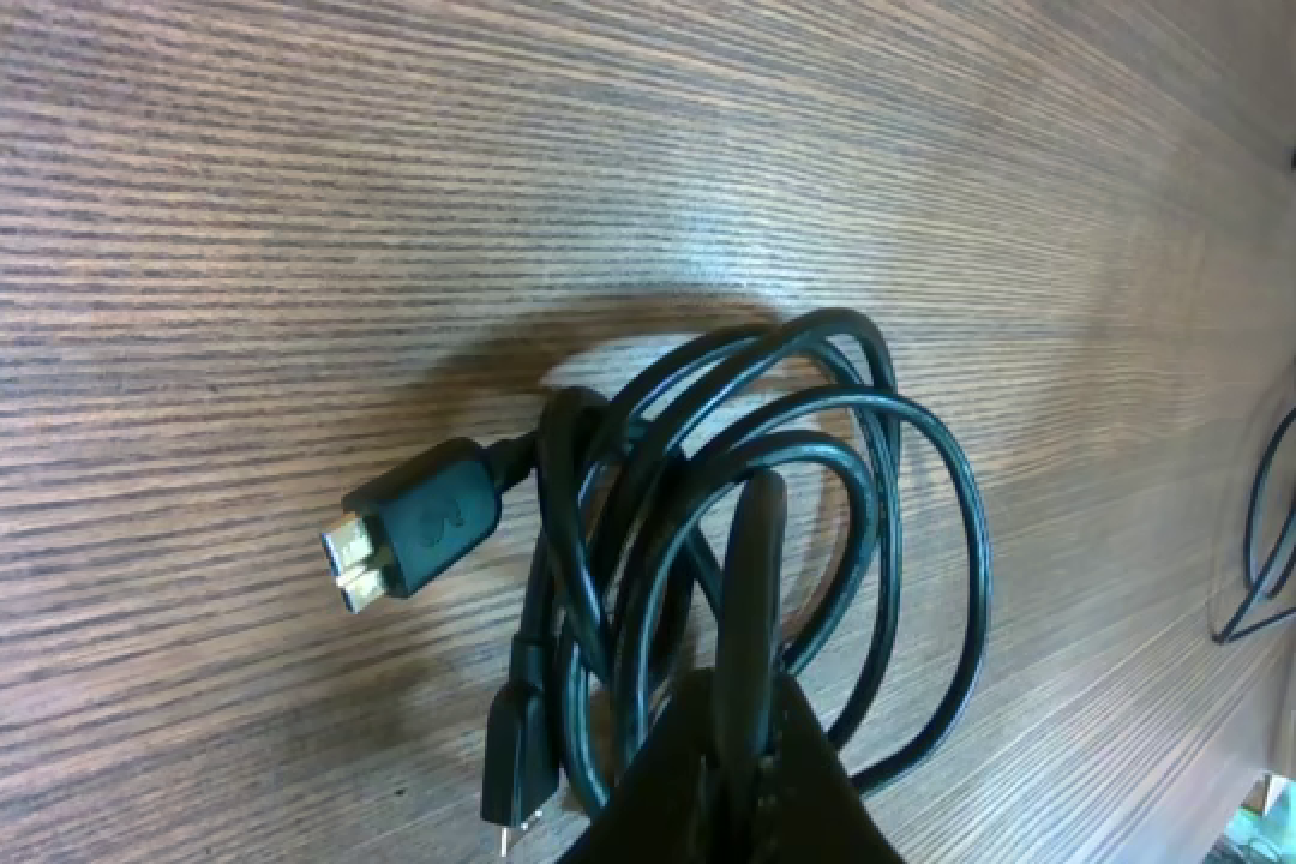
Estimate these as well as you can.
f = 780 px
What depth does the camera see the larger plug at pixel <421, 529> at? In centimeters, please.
Depth: 11.0 centimeters.

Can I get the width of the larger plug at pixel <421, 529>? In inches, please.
0.6 inches wide.

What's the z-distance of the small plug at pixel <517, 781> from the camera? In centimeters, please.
Estimated at 12.5 centimeters.

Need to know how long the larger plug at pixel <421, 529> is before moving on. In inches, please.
About 1.0 inches.

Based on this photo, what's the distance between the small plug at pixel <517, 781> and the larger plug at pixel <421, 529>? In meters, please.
Straight line: 0.046 meters.

